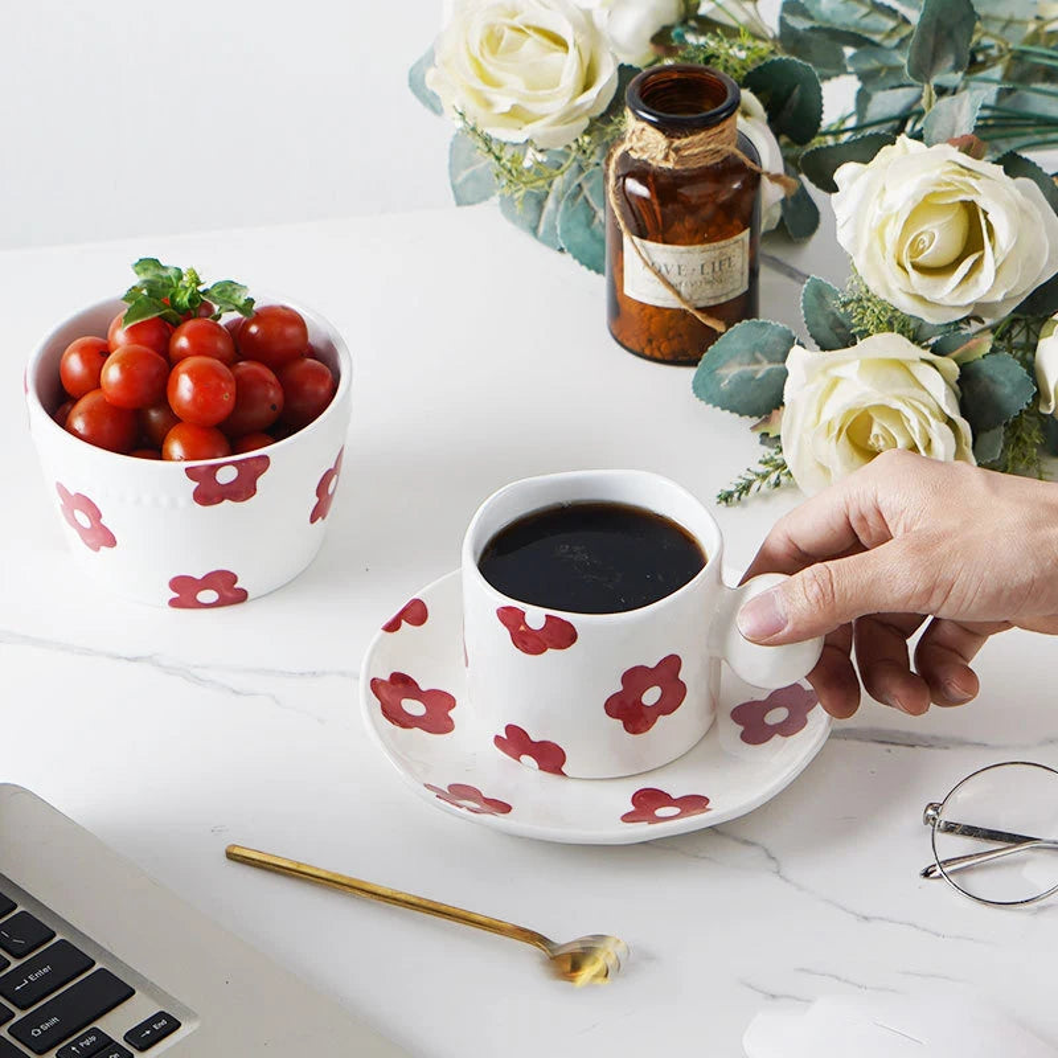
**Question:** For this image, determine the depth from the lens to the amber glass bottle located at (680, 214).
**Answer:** 99.1 cm

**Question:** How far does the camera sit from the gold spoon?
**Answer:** 76.8 cm

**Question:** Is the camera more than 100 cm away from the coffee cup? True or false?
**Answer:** False

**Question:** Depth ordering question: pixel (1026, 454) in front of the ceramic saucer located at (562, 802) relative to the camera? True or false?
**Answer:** False

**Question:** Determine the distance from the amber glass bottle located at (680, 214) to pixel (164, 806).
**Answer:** 34.1 cm

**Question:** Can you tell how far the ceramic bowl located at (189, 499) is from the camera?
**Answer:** 87.4 cm

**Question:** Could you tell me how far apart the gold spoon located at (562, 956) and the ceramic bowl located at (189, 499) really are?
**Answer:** 22.9 cm

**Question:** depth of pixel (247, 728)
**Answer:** 86.1 cm

